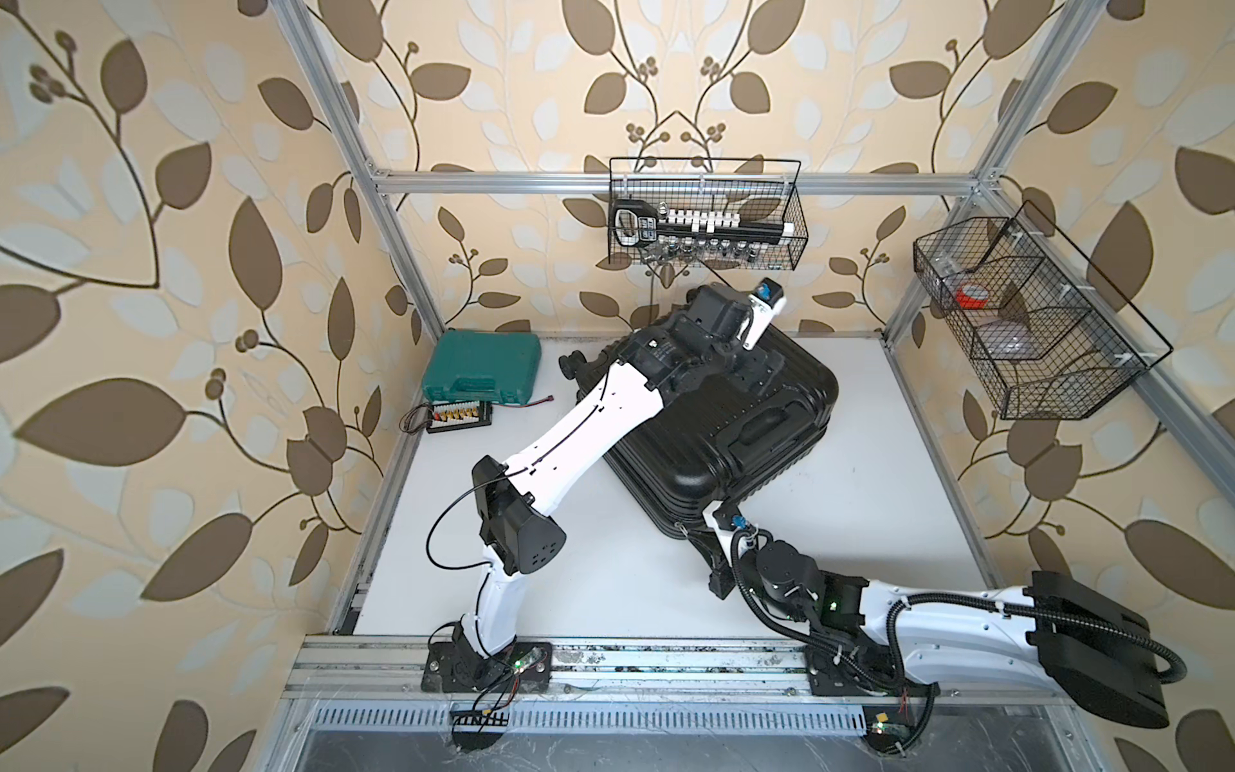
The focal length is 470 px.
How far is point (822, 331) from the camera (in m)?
1.269
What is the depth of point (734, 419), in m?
0.813
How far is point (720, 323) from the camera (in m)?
0.557
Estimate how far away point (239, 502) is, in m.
0.658
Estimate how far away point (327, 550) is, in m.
0.836
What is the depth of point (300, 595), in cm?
77.1
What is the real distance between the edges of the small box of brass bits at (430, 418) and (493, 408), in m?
0.138
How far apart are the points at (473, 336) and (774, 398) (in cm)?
74.3
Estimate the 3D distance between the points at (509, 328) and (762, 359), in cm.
81.9
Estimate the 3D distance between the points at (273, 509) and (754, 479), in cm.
75.9
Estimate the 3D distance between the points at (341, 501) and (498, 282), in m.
0.579
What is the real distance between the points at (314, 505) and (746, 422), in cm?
75.4
